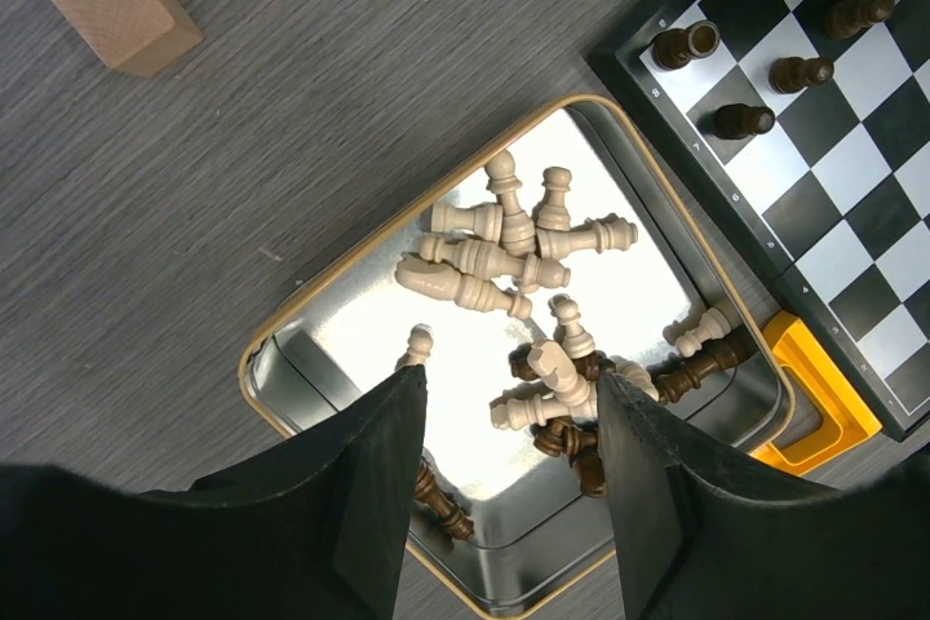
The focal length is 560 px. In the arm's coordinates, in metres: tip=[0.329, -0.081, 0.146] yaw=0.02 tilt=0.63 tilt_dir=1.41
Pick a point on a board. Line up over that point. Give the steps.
Board: at (886, 206)
Going straight down, the gripper lands at: (479, 293)
Gap right in the image ≈ 0.206 m
Gap up in the image ≈ 0.038 m
Image right, in the arm's axes = (cos(yaw), sin(yaw)) = (cos(0.02), sin(0.02)) = (1.000, 0.020)
Image up, in the arm's axes = (-sin(yaw), cos(yaw)) = (-0.020, 1.000)
Move = gap right · image right + gap up · image up = 0.206 · (1.000, 0.020) + 0.038 · (-0.020, 1.000) = (0.205, 0.042) m
Goal = tip + move = (0.329, -0.081) + (0.205, 0.042) = (0.534, -0.039) m
Distance to move = √(0.205² + 0.042²) = 0.209 m
Lined up before moving (within 0.02 m)? 0.209 ≥ 0.02, so no
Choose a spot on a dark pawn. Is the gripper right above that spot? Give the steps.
Dark pawn: at (798, 74)
Going straight down, the gripper lands at: (479, 293)
Gap right in the image ≈ 0.138 m
Gap up in the image ≈ 0.095 m
Image right, in the arm's axes = (cos(yaw), sin(yaw)) = (cos(0.02), sin(0.02)) = (1.000, 0.020)
Image up, in the arm's axes = (-sin(yaw), cos(yaw)) = (-0.020, 1.000)
Move = gap right · image right + gap up · image up = 0.138 · (1.000, 0.020) + 0.095 · (-0.020, 1.000) = (0.136, 0.098) m
Goal = tip + move = (0.329, -0.081) + (0.136, 0.098) = (0.465, 0.017) m
Distance to move = √(0.136² + 0.098²) = 0.168 m
Lined up (within 0.02 m)? 0.168 ≥ 0.02, so no
